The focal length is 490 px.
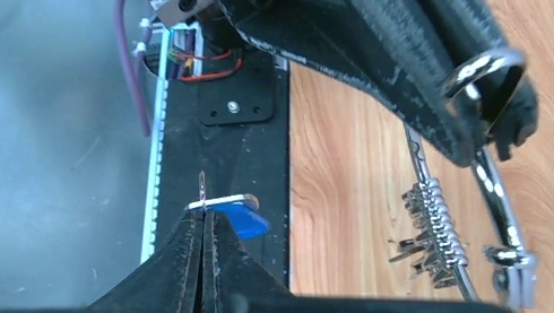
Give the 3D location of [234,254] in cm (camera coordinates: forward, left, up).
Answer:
(10.4, 0.9, -2.1)

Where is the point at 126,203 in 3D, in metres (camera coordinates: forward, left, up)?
(0.438, 0.141, -0.044)

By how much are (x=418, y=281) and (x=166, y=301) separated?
328 millimetres

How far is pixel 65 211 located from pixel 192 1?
366 millimetres

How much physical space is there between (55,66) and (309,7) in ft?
1.52

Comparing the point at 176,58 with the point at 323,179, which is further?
the point at 176,58

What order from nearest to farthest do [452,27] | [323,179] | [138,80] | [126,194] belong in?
[452,27] → [323,179] → [126,194] → [138,80]

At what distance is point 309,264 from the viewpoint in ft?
1.29

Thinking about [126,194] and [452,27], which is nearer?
[452,27]

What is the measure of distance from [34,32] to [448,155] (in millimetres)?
558

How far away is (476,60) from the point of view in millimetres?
84

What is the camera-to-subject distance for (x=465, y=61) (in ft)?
0.29

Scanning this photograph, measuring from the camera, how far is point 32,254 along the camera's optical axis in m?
0.44

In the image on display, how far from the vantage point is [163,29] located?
0.49 metres

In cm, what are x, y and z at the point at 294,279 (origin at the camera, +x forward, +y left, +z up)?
(39.1, -1.3, -9.8)

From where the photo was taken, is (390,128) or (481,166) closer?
(481,166)

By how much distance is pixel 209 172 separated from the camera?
43.0 cm

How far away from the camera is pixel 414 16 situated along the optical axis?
8.9cm

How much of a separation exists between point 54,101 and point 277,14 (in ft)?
1.42

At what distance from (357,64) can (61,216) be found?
41.0cm

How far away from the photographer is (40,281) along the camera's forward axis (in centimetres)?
43.1

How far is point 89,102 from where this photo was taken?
48.5 centimetres

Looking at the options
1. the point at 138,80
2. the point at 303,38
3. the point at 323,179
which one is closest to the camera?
the point at 303,38
